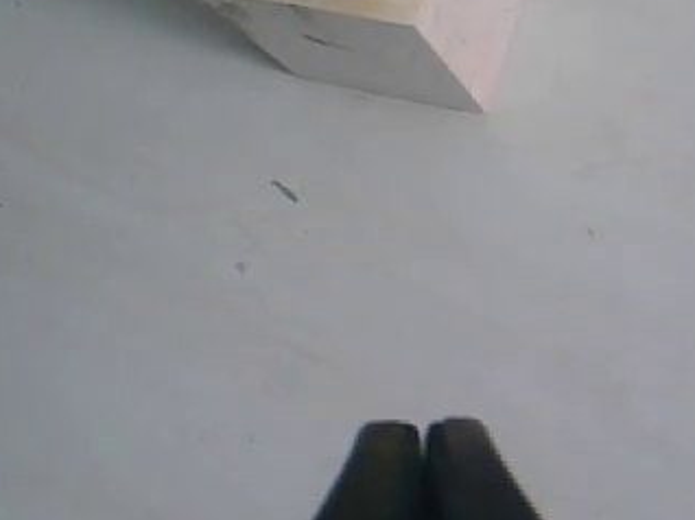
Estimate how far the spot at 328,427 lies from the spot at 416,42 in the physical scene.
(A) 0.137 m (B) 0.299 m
(A)

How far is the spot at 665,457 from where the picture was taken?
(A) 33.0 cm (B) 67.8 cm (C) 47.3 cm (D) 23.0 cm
(A)

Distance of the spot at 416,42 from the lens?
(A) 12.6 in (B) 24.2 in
(A)

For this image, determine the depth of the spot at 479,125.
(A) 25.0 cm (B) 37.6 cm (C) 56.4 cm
(B)

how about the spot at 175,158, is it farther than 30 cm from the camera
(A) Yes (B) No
(A)

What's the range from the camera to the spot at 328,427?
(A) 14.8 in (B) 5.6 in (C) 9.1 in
(A)

